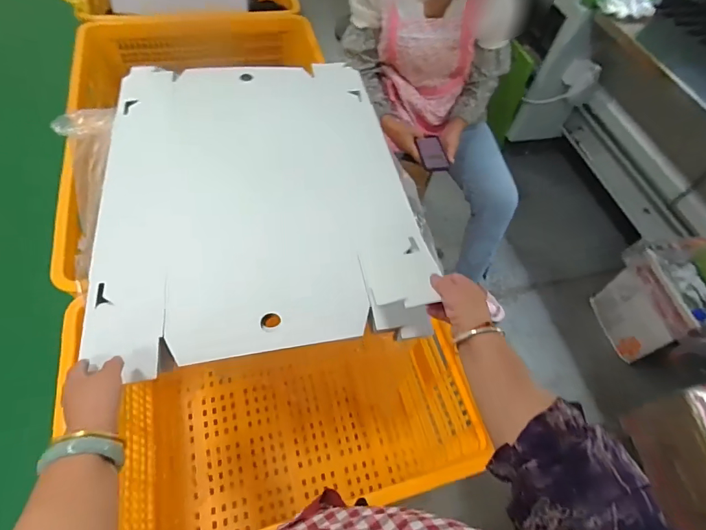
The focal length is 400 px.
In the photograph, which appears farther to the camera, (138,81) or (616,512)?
(138,81)

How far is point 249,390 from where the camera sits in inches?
37.38

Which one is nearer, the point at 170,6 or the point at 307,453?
the point at 307,453

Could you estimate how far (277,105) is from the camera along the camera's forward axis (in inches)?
35.54

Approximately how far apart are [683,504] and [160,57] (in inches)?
71.42

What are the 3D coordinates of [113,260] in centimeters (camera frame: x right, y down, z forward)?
(-37.0, -0.6, 62.1)

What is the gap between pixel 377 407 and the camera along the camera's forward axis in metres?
0.954

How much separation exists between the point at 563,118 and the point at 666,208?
65.2 cm

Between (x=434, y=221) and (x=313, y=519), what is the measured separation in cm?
161.2

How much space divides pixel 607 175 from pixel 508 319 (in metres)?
0.802

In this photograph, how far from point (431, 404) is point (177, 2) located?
1.345m

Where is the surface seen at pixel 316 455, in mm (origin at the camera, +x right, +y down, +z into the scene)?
(-82, 424, 900)

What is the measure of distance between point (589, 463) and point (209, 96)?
0.925 m

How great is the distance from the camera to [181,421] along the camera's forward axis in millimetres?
891

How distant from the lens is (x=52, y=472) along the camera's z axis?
34.6cm

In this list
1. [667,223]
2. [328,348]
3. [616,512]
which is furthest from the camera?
[667,223]

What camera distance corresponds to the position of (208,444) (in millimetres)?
886

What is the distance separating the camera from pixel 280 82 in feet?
3.064

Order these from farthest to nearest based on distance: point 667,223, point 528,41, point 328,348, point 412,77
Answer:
point 528,41 → point 667,223 → point 412,77 → point 328,348

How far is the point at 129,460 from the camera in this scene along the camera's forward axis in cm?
76.3

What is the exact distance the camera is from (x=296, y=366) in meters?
0.986

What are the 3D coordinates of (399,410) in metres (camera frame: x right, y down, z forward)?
(0.112, 0.346, 0.961)
